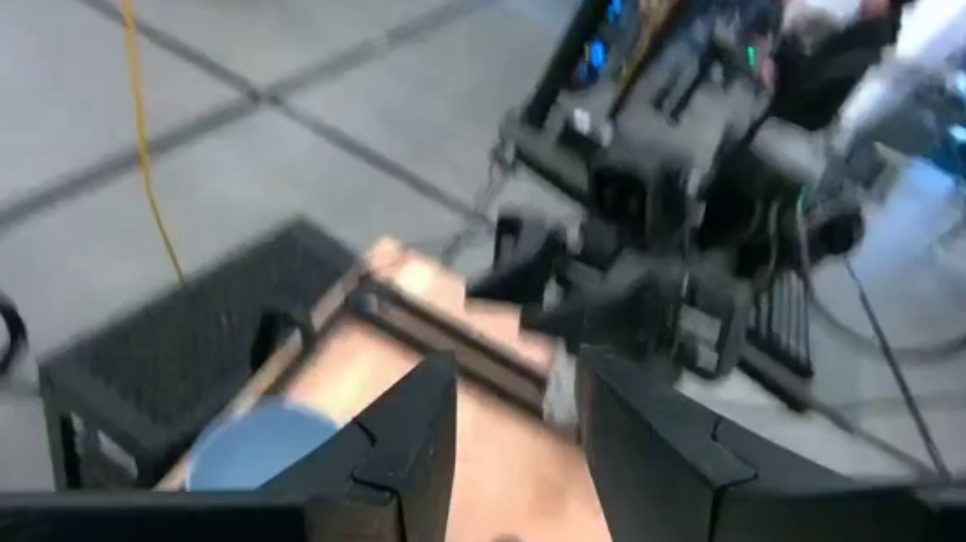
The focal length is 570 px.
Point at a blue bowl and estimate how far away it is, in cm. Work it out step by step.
Pixel: (249, 447)
Edges: (186, 478), (324, 417)
Apparent size = sqrt((324 - 186)^2 + (478 - 417)^2) = 151 px
True size: about 12.7 cm
Distance = focal length * true size / apparent size = 570 * 12.7 / 151 = 47.9 cm
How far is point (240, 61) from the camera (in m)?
2.802
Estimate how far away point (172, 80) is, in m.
2.460
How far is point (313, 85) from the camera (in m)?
2.900
